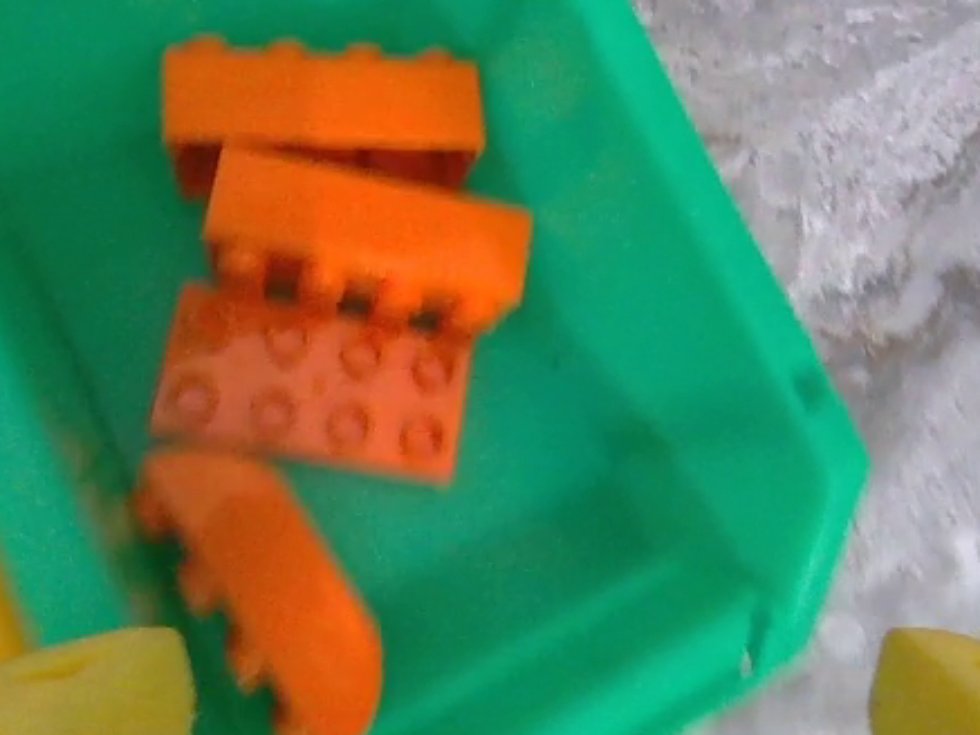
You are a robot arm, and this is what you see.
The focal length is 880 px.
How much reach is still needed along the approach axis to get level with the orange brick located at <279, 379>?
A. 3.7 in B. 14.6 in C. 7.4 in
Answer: A
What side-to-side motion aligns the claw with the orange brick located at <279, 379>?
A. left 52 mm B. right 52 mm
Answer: A
